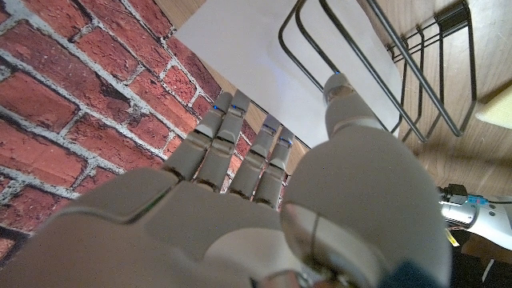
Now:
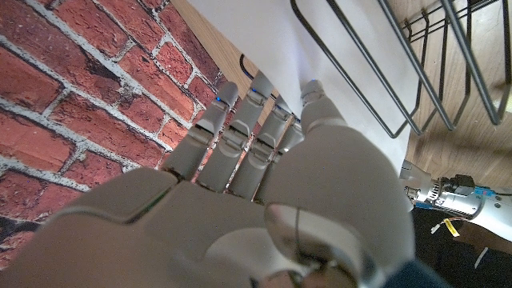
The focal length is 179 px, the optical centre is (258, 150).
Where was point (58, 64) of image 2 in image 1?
[75, 89]
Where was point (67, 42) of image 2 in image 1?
[85, 69]
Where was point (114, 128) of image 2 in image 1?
[123, 145]
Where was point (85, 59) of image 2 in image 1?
[99, 83]
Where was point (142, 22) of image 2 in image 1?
[151, 49]
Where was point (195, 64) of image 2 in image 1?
[199, 84]
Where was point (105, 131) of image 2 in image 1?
[114, 148]
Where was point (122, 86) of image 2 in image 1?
[131, 106]
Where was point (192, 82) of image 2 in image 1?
[196, 101]
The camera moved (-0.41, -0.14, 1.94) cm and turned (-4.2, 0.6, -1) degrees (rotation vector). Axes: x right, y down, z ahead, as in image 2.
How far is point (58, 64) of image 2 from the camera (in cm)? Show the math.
Match in image 1: (75, 89)
Lens distortion: small, but non-square pixels can throw off triangulation
Depth ≈ 29.8 cm
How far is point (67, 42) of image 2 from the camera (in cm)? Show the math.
Match in image 1: (85, 69)
Lens distortion: small, but non-square pixels can throw off triangulation
Depth ≈ 30.3 cm
